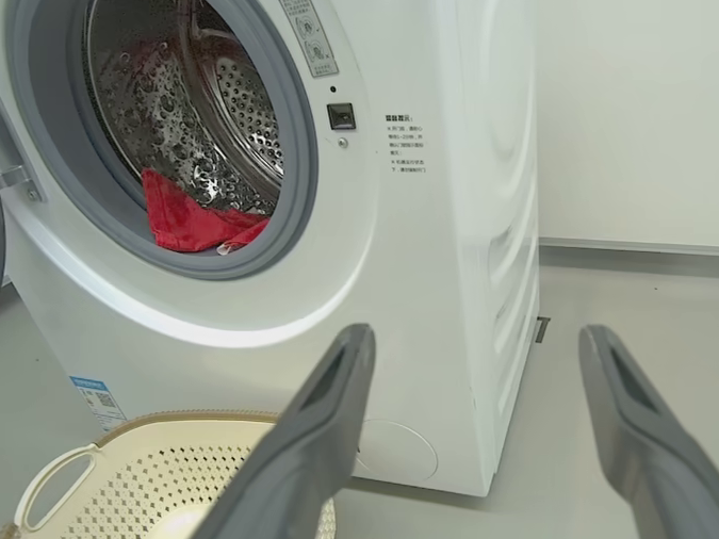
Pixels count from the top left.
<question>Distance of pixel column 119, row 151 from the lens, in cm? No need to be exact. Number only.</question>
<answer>68</answer>
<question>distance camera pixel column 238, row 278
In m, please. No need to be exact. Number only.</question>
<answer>0.59</answer>
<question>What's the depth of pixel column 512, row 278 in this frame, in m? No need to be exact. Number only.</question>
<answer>0.65</answer>
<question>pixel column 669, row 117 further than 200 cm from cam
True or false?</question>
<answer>False</answer>
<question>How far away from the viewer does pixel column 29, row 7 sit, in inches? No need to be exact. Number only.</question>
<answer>21</answer>
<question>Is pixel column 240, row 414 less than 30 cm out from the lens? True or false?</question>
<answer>False</answer>
